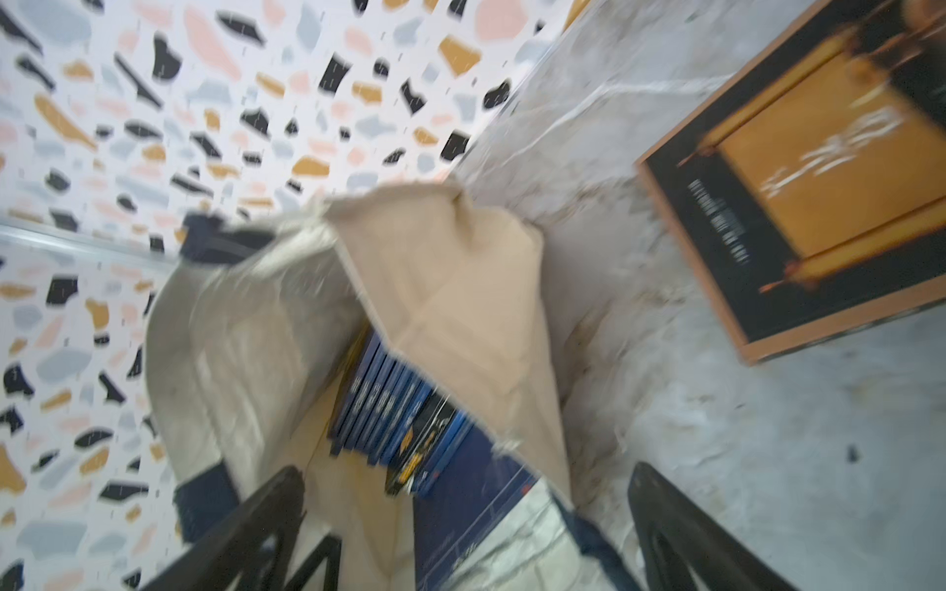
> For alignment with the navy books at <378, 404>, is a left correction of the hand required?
Yep
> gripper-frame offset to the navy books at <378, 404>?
Left: 8.9 cm / down: 14.8 cm / forward: 18.3 cm
